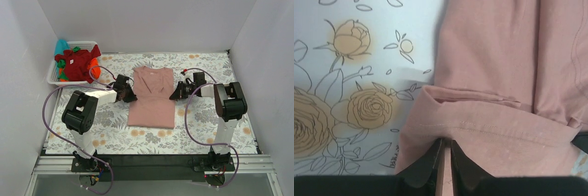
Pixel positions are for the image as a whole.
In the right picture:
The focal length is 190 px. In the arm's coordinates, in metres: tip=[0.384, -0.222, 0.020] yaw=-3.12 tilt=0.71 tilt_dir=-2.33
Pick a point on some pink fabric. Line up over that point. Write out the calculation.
Pink fabric: pixel (501, 74)
Spot straight below the gripper: (445, 142)
Error right in the picture ≈ 0.049 m
Error up in the picture ≈ 0.049 m
Picture right, in the arm's axes = (cos(yaw), sin(yaw)) = (cos(-3.12), sin(-3.12)) = (-1.000, -0.022)
Picture up, in the arm's axes = (-sin(yaw), cos(yaw)) = (0.022, -1.000)
Move = error right × picture right + error up × picture up = 0.049 × (-1.000, -0.022) + 0.049 × (0.022, -1.000) = (-0.048, -0.050) m
Target = tip + move = (0.384, -0.222) + (-0.048, -0.050) = (0.336, -0.272) m
Length of the move = √((-0.048)² + (-0.050)²) = 0.069 m
Lined up to begin with (within 0.02 m)? 0.069 ≥ 0.02, so no
